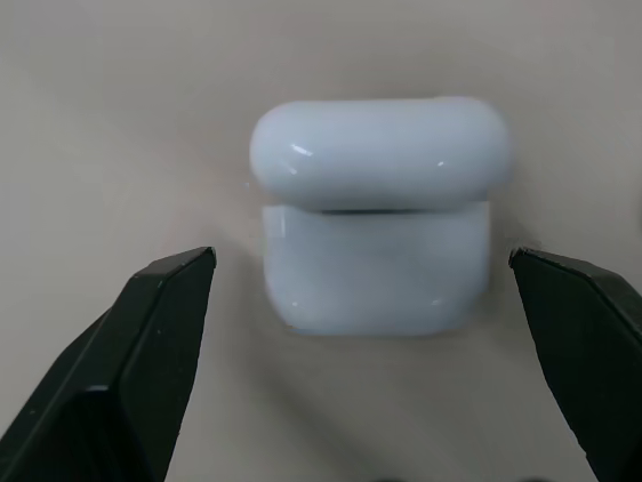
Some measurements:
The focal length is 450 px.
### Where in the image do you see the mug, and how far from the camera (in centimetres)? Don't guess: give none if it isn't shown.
none

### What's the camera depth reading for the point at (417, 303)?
The camera is 8.9 cm from the point at (417, 303).

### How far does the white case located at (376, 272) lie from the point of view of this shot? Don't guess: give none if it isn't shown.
8.9 cm or so.

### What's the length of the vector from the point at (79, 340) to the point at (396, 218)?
Roughly 5.8 cm in a straight line.

